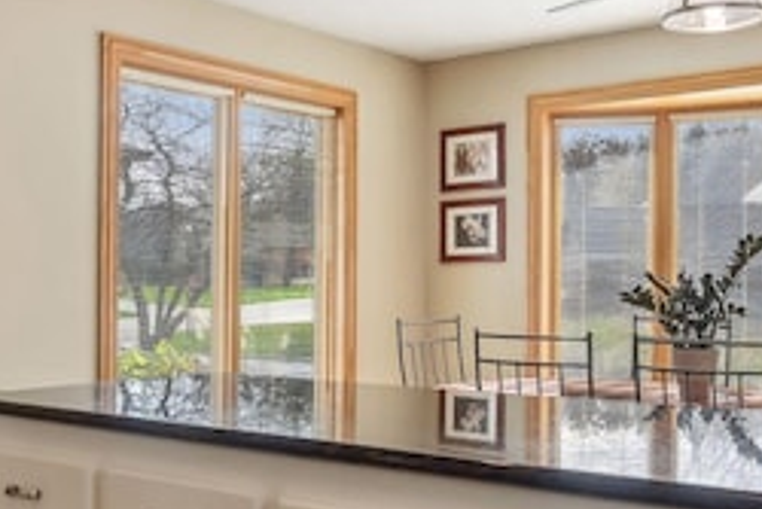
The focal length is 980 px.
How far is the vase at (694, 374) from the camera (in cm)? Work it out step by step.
Endpoints: (694, 343), (694, 405)
Actual span ≈ 20.7 cm
Span in the image = 405 − 343 = 62 px
Depth = focal length × actual span ÷ span in the image = 980 × 20.7 ÷ 62 = 327.2 cm
